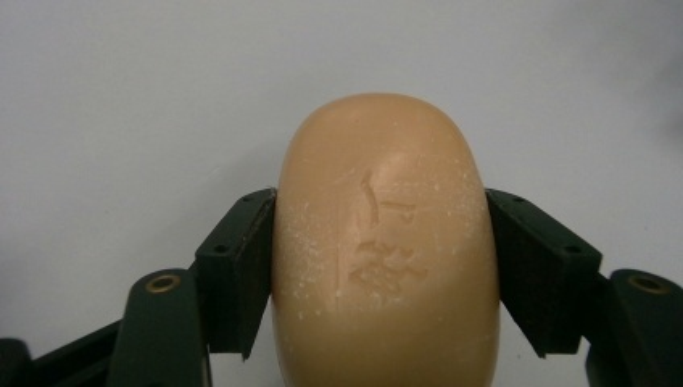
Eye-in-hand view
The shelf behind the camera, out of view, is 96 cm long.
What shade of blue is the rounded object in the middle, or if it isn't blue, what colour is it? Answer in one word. Orange
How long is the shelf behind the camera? The shelf behind the camera is 96 cm long.
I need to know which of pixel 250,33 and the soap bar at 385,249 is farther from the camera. pixel 250,33
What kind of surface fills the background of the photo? A plain, pale grey surface
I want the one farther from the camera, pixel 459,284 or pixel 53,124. pixel 53,124
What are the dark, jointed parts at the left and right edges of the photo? They are the fingers of a gripper.
